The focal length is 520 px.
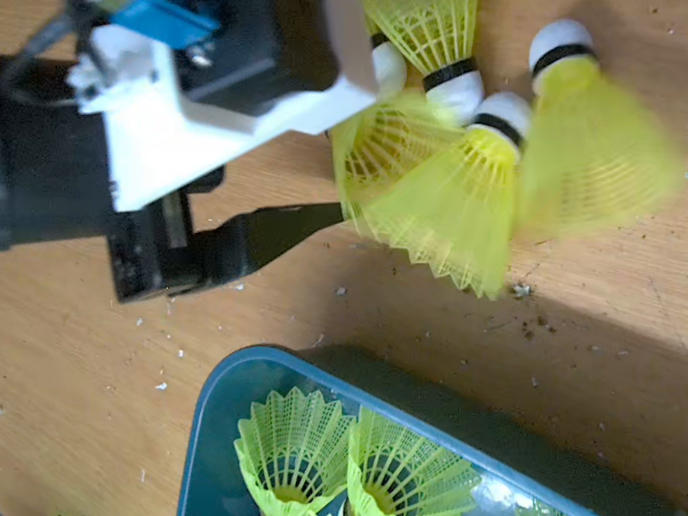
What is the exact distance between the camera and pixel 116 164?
0.182 m

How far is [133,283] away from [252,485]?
0.109 m

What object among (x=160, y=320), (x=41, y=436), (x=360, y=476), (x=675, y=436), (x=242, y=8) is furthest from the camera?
(x=41, y=436)

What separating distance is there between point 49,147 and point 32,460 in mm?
396

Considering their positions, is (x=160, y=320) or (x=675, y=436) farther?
(x=160, y=320)

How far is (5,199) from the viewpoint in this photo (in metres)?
0.182

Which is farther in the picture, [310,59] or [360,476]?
[360,476]

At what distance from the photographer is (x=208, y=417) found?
0.260m

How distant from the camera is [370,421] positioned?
0.233 meters

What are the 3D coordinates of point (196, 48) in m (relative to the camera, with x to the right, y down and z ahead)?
(-0.038, -0.053, 0.146)

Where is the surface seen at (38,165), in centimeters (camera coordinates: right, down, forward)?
(-9.6, -2.8, 18.2)

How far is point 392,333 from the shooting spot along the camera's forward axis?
0.270 m

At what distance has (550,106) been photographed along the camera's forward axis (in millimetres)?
206

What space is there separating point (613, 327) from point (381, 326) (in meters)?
0.116

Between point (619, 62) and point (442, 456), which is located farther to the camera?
point (442, 456)

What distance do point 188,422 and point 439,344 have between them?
0.198m

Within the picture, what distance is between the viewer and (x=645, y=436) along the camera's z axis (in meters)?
0.200

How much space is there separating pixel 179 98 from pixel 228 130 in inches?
0.60

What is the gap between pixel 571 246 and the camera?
0.706 feet

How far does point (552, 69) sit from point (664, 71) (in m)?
0.044

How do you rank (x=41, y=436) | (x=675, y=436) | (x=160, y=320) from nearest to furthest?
(x=675, y=436), (x=160, y=320), (x=41, y=436)

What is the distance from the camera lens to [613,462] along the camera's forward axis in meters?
0.208

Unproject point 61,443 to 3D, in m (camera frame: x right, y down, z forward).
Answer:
(-0.224, 0.140, 0.457)
